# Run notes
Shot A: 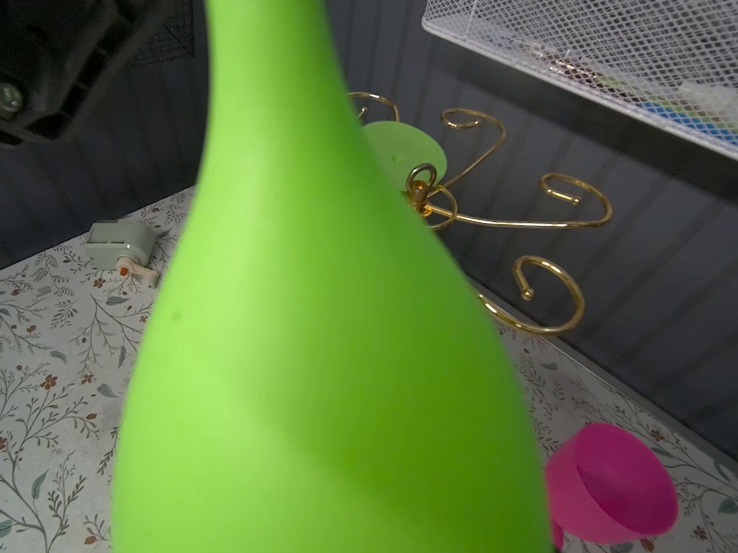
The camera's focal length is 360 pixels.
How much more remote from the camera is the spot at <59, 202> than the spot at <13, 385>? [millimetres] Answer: 176 millimetres
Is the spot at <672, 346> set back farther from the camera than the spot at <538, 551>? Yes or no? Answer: yes
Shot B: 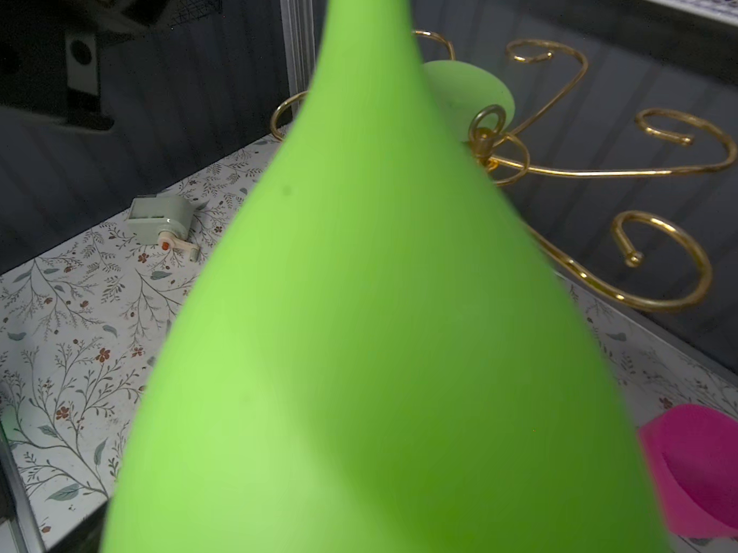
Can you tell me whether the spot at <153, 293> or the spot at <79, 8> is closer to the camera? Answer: the spot at <79, 8>
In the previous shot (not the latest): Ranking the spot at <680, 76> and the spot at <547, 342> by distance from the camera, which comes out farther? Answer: the spot at <547, 342>
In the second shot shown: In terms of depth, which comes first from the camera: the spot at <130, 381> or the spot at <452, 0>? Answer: the spot at <130, 381>
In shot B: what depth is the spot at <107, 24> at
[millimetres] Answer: 95 millimetres
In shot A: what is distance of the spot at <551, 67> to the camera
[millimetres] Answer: 372 millimetres
